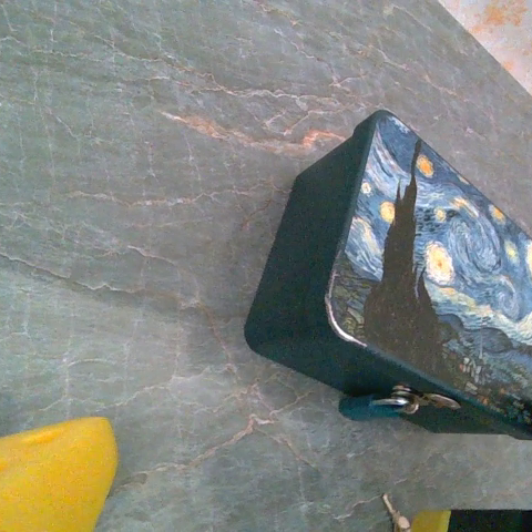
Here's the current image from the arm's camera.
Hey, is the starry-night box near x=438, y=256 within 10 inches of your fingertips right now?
yes

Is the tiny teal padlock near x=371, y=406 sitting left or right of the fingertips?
right

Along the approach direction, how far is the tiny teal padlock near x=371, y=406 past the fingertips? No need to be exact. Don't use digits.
four inches

